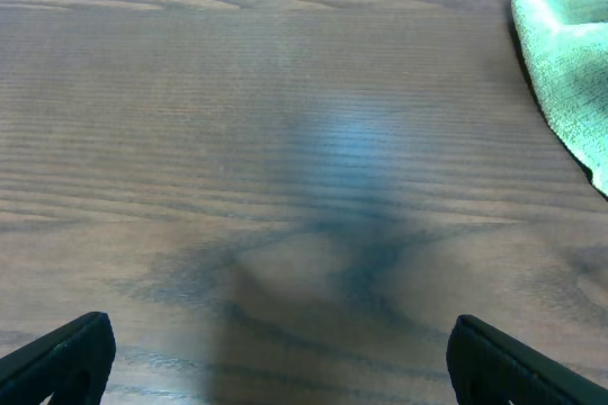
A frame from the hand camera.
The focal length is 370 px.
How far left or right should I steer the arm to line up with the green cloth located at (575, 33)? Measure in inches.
8.1 in right
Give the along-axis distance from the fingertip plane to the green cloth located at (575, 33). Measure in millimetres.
Roughly 205 mm
